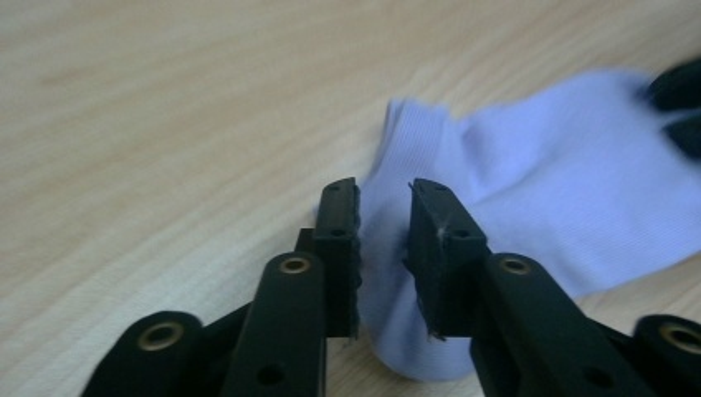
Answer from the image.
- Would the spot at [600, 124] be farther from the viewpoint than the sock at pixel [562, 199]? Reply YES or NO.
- YES
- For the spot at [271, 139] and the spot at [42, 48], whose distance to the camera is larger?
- The spot at [42, 48], by depth.
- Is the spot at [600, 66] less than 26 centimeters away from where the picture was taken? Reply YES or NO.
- YES
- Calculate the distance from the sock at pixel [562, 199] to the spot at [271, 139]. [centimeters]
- I get 11.4 centimeters.
